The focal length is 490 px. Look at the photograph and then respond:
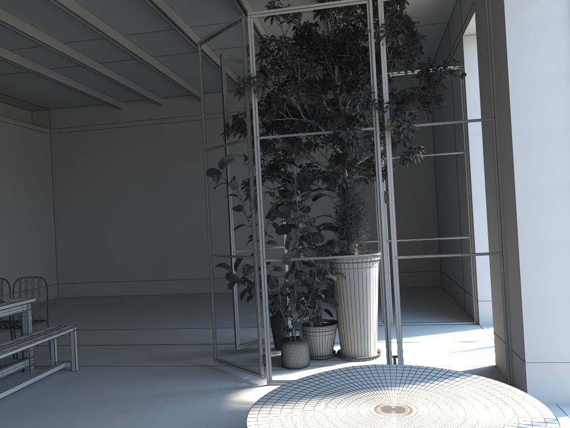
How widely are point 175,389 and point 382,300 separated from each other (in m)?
3.21

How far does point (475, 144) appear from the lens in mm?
6402

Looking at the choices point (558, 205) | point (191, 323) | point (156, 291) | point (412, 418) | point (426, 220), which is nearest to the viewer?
point (412, 418)

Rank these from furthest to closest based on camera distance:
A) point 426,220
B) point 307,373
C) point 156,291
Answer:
1. point 156,291
2. point 426,220
3. point 307,373

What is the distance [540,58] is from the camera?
3.74 meters

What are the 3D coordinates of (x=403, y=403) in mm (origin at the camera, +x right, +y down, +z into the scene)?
(705, 1121, 2928)

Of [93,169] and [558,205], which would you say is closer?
[558,205]

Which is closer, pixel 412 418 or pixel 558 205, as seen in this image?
pixel 412 418

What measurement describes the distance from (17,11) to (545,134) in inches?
247

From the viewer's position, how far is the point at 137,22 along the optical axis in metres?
6.81

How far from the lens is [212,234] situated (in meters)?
10.7

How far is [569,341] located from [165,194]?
8.73m

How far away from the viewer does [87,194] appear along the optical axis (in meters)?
11.2

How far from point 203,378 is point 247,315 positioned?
3159mm

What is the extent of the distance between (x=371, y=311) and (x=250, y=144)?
6.97 ft

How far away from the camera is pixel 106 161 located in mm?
11130

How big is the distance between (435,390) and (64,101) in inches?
402

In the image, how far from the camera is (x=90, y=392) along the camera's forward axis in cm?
457

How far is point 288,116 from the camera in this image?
209 inches

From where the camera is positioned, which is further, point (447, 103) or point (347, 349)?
point (447, 103)

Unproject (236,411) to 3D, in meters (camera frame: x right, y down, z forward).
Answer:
(-0.38, 1.56, 3.92)

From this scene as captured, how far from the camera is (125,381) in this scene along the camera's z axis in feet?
15.8

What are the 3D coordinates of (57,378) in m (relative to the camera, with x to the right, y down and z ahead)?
(-2.33, 1.68, 5.06)
